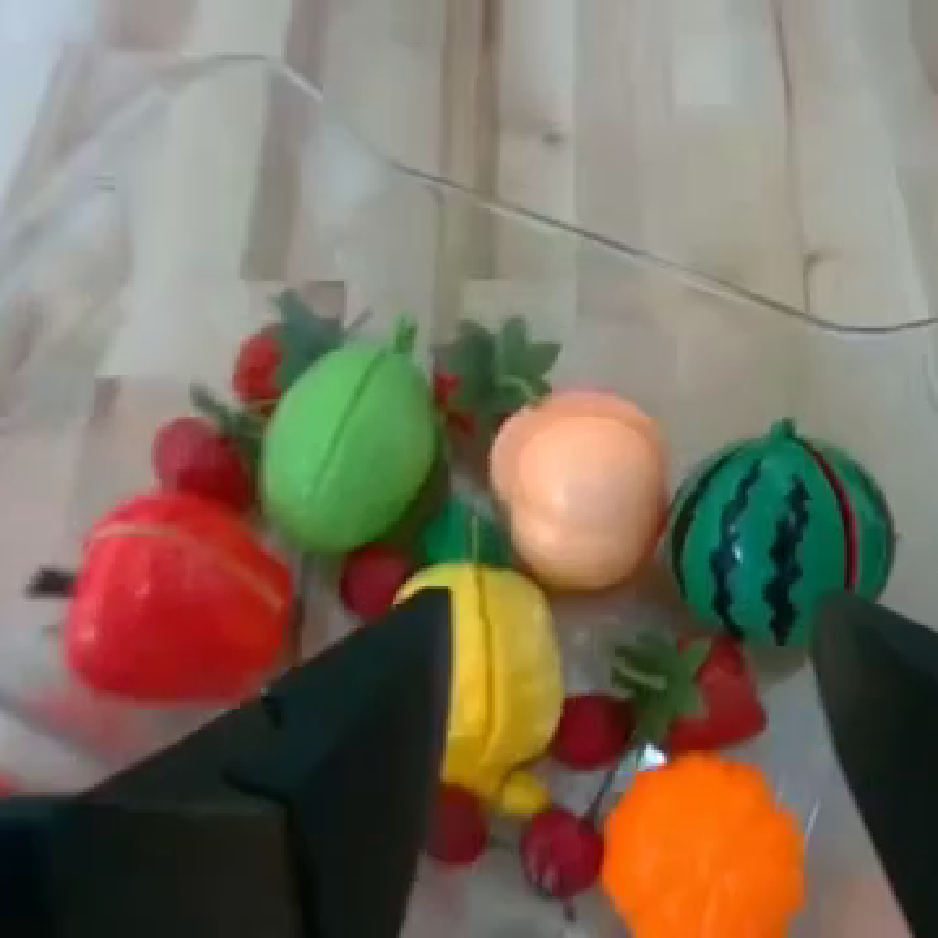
Prompt: One person says the watermelon is left of the strawberry at <595, 720> in the camera view; another says right. Which word did the mistaken person use: left or right?
Options: right | left
Response: left

Prompt: Tracing a straight line with your finger from the strawberry at <595, 720> toward the watermelon, do you move left or right?
Options: right | left
Response: right

Prompt: Calling sorted(objects, key=lambda o: o.y) on pixel coordinates with y pointing down, which is last, the watermelon or the strawberry at <595, 720>?
Options: the strawberry | the watermelon
Response: the strawberry

Prompt: Relative to the Produce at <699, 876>, is the camera's pointing error a rightward one?
Options: no | yes
Response: no

Prompt: Say the Produce is blown leftward. Does it drift toward the middle or the edge of the image?
Options: the middle | the edge
Response: the middle

